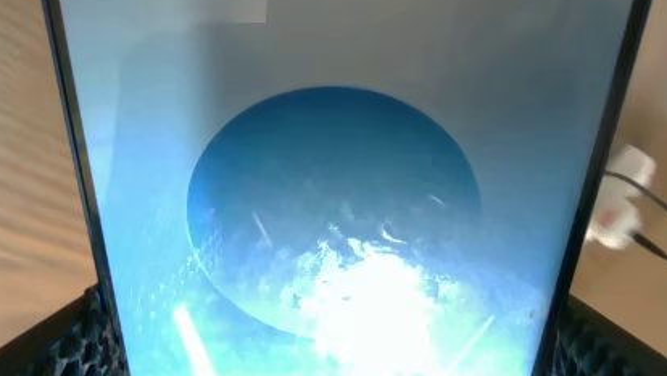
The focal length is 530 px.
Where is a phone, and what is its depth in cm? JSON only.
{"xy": [345, 18], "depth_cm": 6.7}
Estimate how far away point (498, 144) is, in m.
0.07
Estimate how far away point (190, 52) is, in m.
0.07
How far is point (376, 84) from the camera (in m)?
0.07
